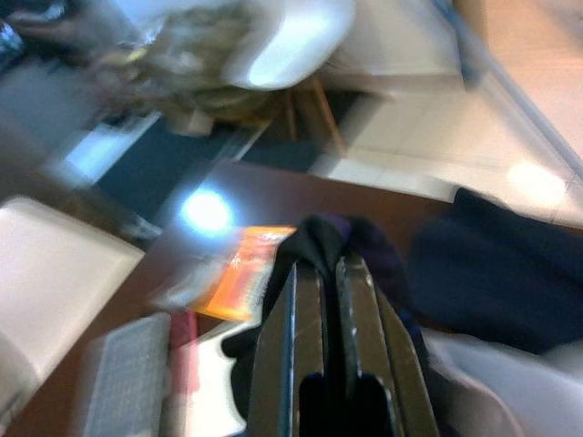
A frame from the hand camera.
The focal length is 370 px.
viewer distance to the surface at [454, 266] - 29.3cm
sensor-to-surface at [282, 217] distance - 45.8cm
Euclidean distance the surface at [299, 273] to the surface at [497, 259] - 24.3cm
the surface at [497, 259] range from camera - 27.9cm
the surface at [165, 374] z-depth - 39.2cm
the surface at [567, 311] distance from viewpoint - 23.4cm
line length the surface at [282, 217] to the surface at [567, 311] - 29.8cm
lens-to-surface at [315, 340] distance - 7.1cm
